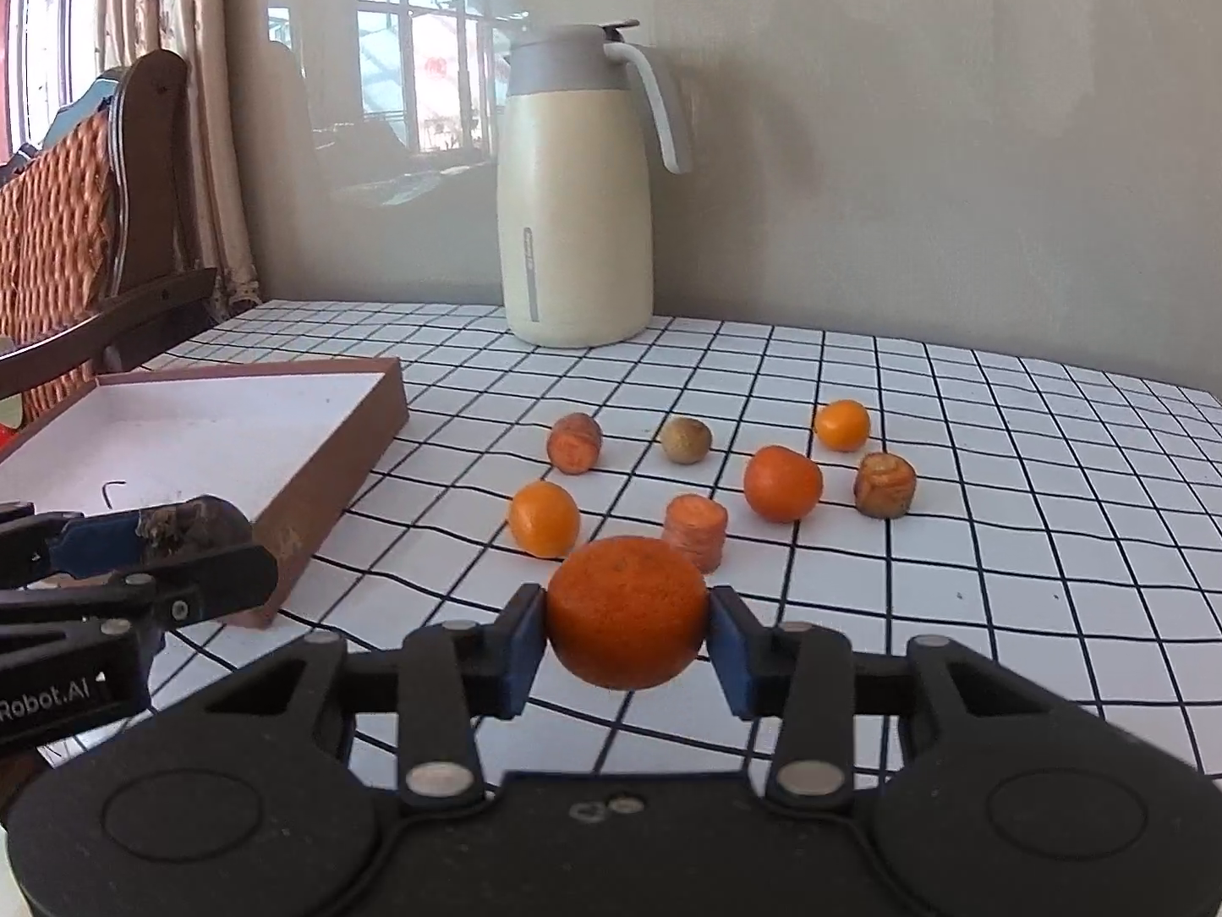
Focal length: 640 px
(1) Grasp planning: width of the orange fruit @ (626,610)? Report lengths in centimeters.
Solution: 3 centimeters
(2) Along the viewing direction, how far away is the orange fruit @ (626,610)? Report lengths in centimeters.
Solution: 12 centimeters
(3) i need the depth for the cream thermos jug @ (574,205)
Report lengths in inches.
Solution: 18 inches
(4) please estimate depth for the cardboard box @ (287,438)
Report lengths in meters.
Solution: 0.39 meters
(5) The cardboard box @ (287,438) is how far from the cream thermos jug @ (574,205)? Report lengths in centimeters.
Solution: 28 centimeters
